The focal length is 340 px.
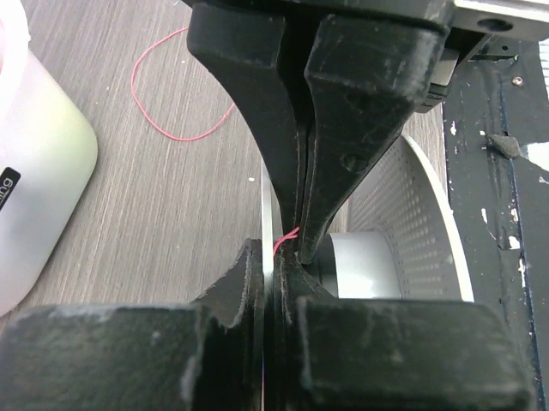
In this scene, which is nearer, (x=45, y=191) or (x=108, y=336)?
(x=108, y=336)

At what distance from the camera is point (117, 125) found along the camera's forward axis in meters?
0.37

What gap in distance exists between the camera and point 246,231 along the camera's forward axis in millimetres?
319

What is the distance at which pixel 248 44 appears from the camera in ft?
0.23

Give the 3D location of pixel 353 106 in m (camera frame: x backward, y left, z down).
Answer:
(-0.071, -0.017, -0.021)

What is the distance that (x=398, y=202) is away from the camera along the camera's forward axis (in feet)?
0.55

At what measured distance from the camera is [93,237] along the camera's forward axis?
324mm

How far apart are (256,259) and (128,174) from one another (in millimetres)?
275

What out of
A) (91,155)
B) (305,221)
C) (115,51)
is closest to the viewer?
(305,221)

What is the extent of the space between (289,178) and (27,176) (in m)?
0.24

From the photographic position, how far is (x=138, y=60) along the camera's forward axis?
393 mm

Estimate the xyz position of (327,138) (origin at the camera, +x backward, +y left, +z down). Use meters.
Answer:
(-0.091, -0.014, -0.019)

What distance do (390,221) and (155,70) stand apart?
1.096 feet

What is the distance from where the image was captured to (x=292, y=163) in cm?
11.3

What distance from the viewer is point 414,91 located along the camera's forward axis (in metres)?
0.06

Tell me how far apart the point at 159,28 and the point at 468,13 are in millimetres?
431

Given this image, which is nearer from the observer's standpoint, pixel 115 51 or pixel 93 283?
pixel 93 283

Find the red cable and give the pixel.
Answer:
(285,237)
